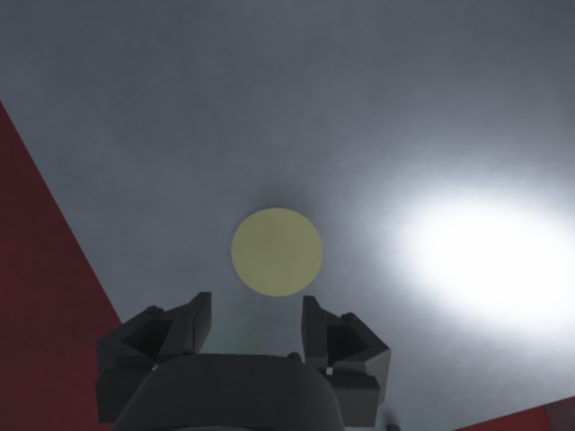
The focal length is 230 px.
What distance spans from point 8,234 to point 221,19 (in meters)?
1.308

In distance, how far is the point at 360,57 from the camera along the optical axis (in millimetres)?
217

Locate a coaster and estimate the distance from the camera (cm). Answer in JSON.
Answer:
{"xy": [277, 251], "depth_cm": 24.5}

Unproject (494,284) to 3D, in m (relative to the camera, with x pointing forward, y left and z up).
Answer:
(0.245, -0.223, -0.074)

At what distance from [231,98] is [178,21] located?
0.279 ft

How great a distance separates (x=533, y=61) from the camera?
21.2 cm

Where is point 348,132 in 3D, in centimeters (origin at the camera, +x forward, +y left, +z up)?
(22.7, -6.0, 8.3)

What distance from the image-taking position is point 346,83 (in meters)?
0.221

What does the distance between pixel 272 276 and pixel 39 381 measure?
1.506 m

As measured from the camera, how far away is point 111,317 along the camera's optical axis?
3.163 ft

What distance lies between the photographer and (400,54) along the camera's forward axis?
8.47 inches

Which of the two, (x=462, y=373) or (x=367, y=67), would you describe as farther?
(x=462, y=373)

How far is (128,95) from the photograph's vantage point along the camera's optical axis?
0.230 meters

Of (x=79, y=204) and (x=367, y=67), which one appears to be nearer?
(x=367, y=67)

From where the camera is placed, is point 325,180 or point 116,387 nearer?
point 116,387

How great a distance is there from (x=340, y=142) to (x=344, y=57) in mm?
78

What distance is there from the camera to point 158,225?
249 millimetres

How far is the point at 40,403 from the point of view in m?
1.044
